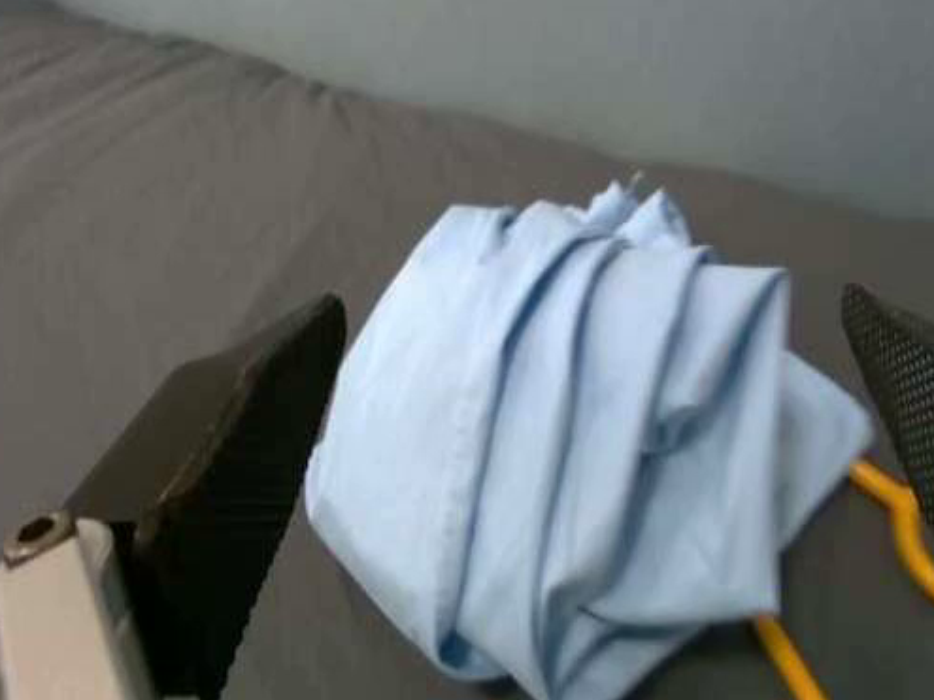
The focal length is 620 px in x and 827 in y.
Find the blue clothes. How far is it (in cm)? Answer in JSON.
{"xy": [567, 465], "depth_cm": 27.0}
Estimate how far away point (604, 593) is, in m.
0.266
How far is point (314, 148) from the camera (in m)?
0.640
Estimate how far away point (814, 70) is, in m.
0.486
